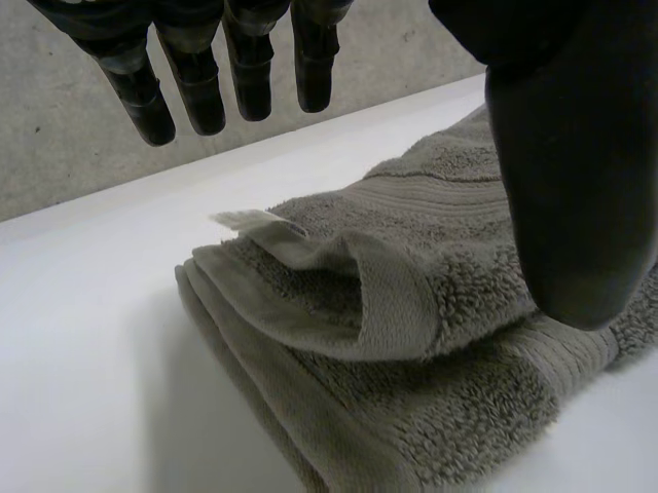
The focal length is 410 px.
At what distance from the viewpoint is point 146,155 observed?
603 millimetres

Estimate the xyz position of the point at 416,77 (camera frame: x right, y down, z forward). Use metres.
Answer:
(0.171, -0.341, 0.793)

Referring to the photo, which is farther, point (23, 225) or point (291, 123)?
point (291, 123)

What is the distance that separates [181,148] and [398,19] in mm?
457

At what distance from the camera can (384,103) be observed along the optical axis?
0.772 meters

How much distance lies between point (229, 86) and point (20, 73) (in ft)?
0.874

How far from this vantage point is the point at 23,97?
0.512 m

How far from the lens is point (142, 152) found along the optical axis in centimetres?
59.9

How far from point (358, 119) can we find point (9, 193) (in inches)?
20.80

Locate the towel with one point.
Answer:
[443, 339]

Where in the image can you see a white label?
(246,219)

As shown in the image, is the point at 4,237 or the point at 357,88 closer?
the point at 4,237

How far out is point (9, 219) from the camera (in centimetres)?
54.3

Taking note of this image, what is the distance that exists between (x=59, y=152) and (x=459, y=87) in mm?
702

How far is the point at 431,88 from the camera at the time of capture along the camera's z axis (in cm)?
81.6

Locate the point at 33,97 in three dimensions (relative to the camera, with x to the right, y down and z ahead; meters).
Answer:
(-0.383, -0.198, 0.516)

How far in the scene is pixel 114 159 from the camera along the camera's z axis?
1.915 ft

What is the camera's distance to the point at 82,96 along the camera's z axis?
1.775ft
